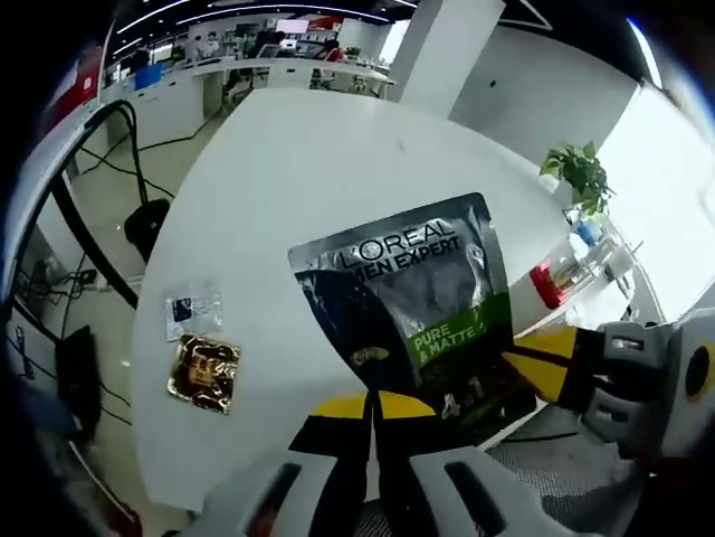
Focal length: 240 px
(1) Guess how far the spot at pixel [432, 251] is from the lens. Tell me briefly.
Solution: About 122 mm.
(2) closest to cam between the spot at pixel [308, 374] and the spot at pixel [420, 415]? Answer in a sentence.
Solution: The nearer one is the spot at pixel [420, 415].
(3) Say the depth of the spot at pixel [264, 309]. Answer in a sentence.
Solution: Its depth is about 206 mm.
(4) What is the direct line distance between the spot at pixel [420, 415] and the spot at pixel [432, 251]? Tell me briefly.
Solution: About 81 mm apart.
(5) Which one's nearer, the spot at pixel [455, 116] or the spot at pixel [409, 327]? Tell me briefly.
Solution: The spot at pixel [409, 327], I think.
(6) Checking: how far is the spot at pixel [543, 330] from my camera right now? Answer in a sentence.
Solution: The spot at pixel [543, 330] sits about 112 mm away.
